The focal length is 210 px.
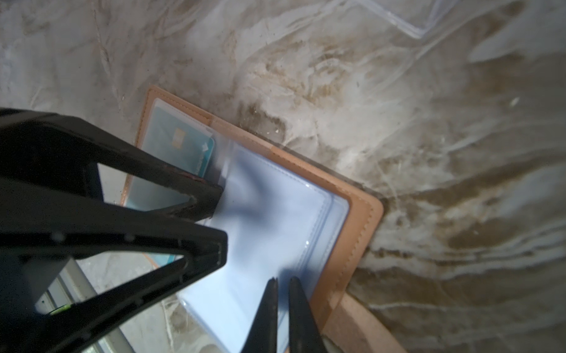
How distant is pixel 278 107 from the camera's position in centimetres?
10.7

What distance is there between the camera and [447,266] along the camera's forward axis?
0.255ft

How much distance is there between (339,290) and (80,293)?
246 millimetres

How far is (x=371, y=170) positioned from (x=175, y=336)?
159mm

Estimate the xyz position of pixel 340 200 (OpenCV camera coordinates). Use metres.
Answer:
(0.026, 0.010, 0.092)

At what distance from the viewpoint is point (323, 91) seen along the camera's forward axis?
0.097 meters

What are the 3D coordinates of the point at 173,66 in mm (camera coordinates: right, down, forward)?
(-75, -71, 142)

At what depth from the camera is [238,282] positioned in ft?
0.378

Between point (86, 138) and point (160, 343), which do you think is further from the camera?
point (160, 343)

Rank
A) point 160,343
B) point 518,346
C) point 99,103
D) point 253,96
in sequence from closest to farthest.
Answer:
point 518,346 → point 253,96 → point 160,343 → point 99,103

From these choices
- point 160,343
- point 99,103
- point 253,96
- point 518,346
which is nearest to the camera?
point 518,346

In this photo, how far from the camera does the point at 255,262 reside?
11.0 centimetres

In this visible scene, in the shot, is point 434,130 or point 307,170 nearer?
point 434,130

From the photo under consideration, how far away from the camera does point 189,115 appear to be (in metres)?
0.132

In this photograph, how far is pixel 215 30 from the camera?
4.94 inches

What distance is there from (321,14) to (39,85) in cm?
33.1

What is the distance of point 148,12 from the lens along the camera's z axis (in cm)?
15.3

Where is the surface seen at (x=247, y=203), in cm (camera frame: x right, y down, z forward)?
(-1.9, 1.3, 11.2)

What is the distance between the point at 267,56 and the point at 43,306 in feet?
1.105

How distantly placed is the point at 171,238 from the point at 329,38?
10.3 centimetres

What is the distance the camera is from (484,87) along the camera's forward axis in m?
0.072

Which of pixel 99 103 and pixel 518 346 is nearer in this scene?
pixel 518 346

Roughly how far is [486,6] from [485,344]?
11.2cm
